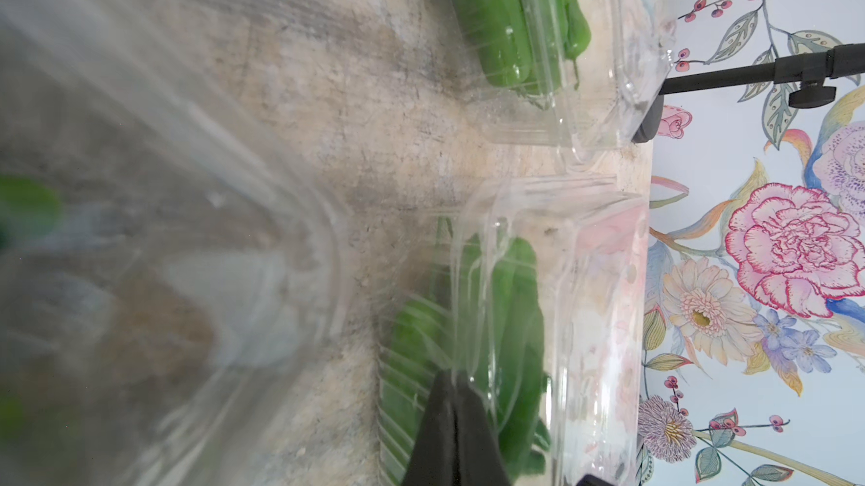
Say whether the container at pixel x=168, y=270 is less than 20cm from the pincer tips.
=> Yes.
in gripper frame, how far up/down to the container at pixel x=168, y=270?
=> Up 3.6cm.
